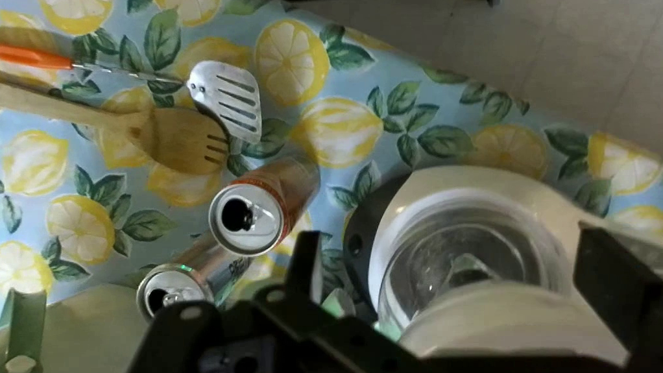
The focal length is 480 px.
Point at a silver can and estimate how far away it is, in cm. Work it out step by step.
Location: (257, 207)
Edge pixels: (240, 176), (292, 228)
Span in pixels = √((292 − 240)² + (228 − 176)²) = 74 px
Actual span ≈ 5.3 cm
Distance = focal length × actual span / span in pixels = 480 × 5.3 / 74 = 34.4 cm
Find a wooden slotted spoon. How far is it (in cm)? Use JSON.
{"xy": [173, 132], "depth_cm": 48.1}
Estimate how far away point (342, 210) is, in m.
0.481
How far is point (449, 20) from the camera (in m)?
1.140
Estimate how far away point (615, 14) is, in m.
1.104
